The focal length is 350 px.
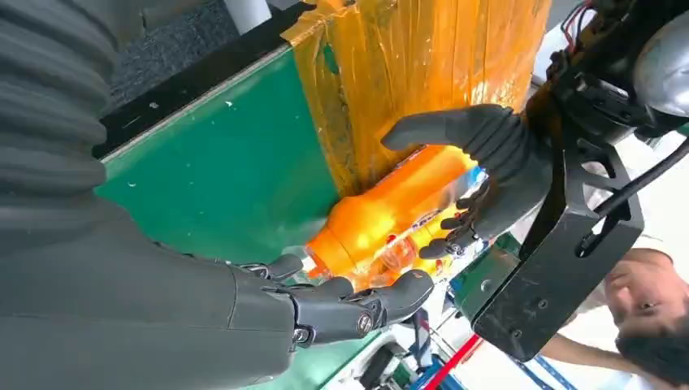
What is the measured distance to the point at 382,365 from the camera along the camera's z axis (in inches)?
45.25

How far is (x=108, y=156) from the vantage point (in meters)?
0.202

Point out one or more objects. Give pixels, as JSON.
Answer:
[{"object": "bottle", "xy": [382, 219]}]

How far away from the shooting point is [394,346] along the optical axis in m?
1.170
